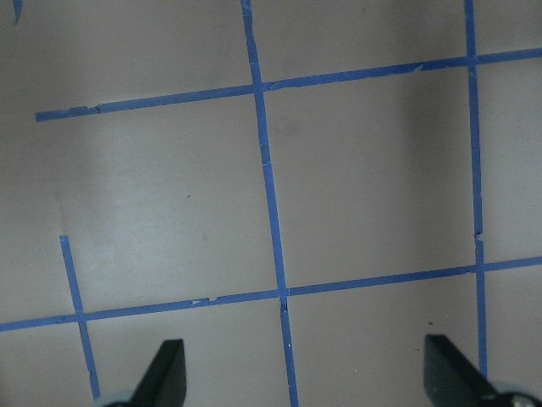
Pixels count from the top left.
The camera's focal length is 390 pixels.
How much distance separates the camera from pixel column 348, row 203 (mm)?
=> 457 millimeters.
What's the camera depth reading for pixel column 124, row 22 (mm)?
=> 422 millimeters.
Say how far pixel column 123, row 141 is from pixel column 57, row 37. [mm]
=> 129 millimeters.
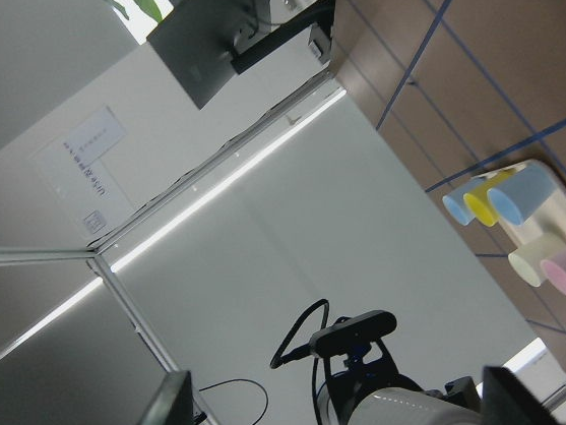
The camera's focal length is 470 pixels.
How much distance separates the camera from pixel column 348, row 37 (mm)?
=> 1119 millimeters.
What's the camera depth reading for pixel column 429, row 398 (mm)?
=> 338 millimeters.
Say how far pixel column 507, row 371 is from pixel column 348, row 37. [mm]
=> 1091 millimeters.
